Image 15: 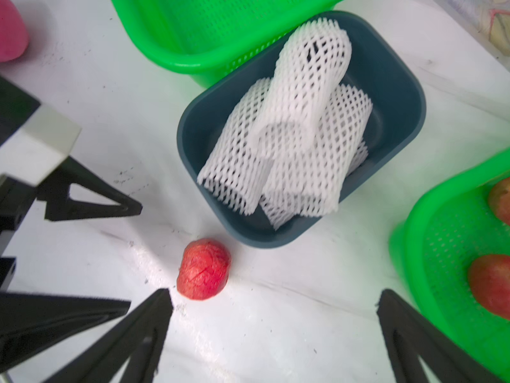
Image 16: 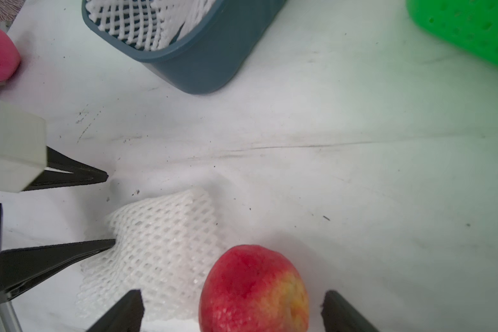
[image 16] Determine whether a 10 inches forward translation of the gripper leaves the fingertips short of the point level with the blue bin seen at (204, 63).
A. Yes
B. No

B. No

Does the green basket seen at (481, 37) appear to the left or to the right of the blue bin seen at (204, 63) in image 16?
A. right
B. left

A. right

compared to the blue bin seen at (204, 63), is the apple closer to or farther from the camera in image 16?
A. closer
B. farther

A. closer

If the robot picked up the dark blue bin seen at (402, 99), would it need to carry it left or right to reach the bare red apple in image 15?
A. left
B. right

A. left

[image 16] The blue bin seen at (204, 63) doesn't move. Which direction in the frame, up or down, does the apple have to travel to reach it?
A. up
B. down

A. up

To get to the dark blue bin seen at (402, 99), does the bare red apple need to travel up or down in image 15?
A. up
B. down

A. up

